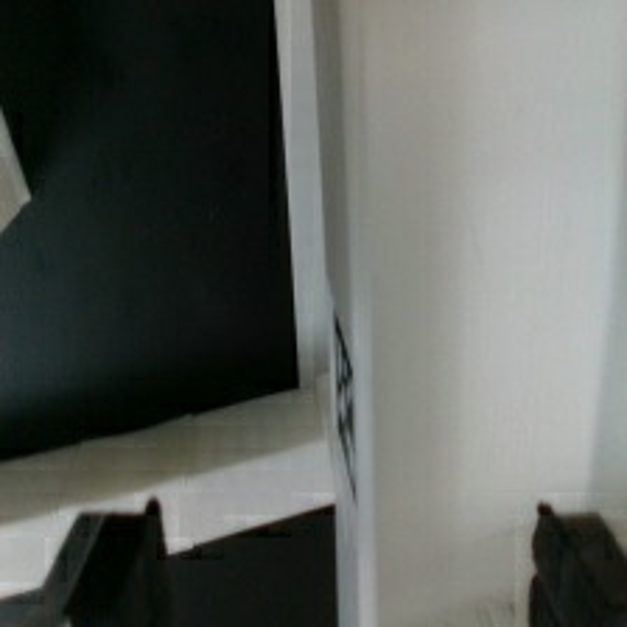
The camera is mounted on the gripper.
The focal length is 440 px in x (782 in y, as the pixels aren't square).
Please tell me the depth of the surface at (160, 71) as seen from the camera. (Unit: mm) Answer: 180 millimetres
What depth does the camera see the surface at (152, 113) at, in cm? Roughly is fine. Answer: 18 centimetres
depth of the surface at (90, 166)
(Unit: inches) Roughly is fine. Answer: 7 inches
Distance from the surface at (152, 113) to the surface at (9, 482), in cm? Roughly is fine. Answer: 11 centimetres
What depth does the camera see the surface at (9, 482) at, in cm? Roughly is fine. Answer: 19 centimetres
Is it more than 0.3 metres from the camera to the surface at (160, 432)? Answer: no
